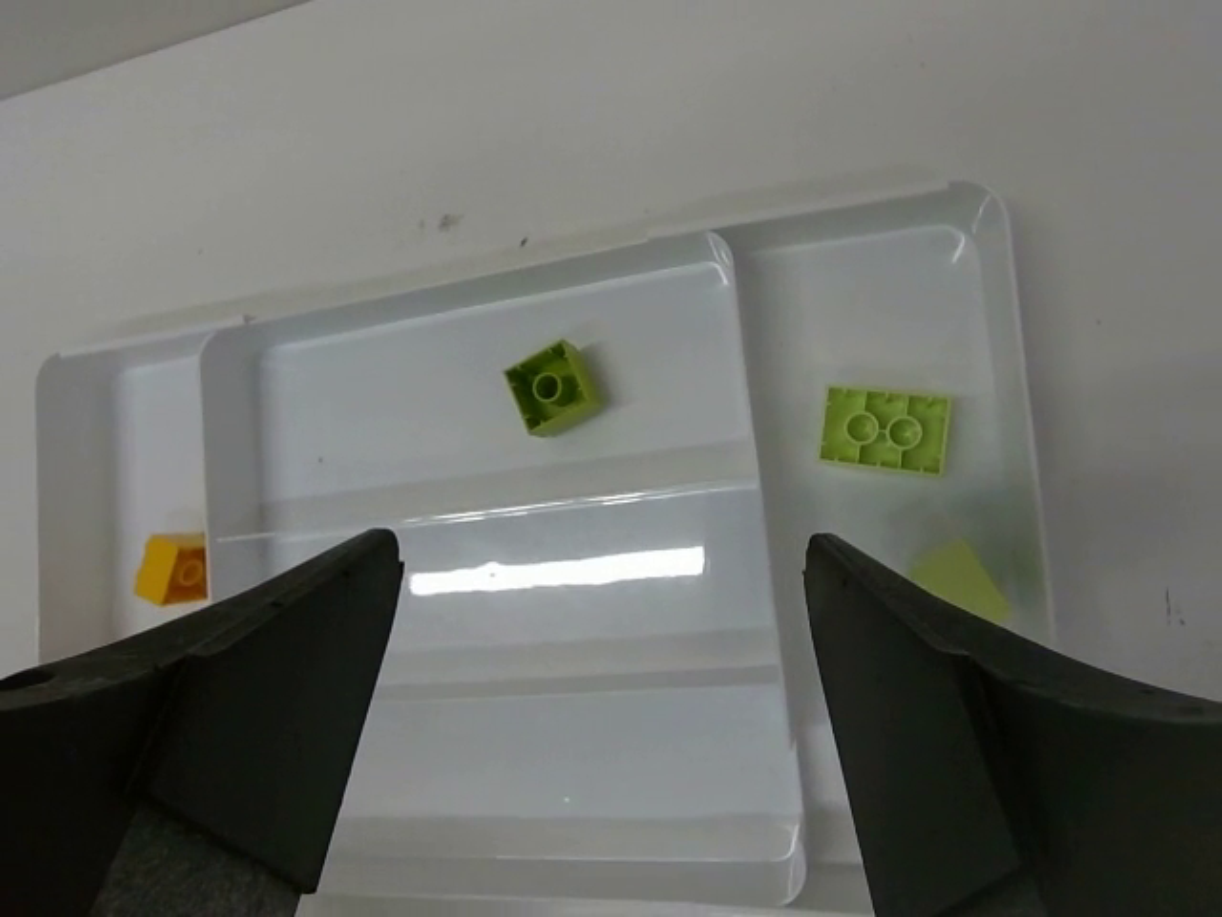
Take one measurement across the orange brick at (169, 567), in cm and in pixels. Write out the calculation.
True size ≈ 3.5 cm
Opposite edges: (168, 536), (171, 604)
Size in the image = sqrt((171 - 168)^2 + (604 - 536)^2) = 68 px
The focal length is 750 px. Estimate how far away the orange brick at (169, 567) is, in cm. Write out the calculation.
Distance from the camera = focal length * true size / size in the image = 750 * 3.5 / 68 = 38.6 cm
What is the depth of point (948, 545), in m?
0.274
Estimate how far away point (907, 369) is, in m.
0.312
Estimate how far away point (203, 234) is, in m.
0.417
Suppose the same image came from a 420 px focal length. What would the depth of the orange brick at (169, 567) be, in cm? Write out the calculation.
Distance from the camera = focal length * true size / size in the image = 420 * 3.5 / 68 = 21.6 cm
